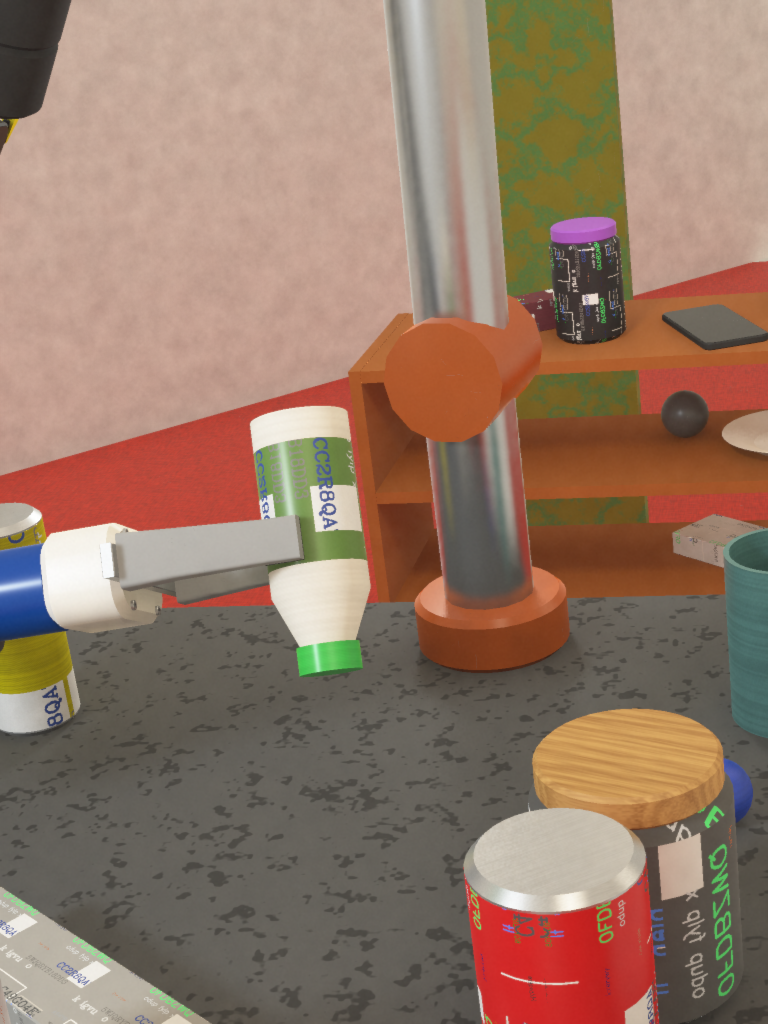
How far off is the bottle at (330, 532) from whoever took this picture, in cm? about 78.8 centimeters
Estimate the camera's range to the spot at pixel (554, 600). Use cm. about 103.8 centimeters
What distance separates the spot at pixel (211, 379) from the camera, in cm? about 435.2 centimeters
The spot at pixel (505, 412) is how far from the camera, in cm? about 100.0 centimeters
If I'm looking through this camera, how far away is the spot at pixel (578, 1021), in cm? about 60.3 centimeters
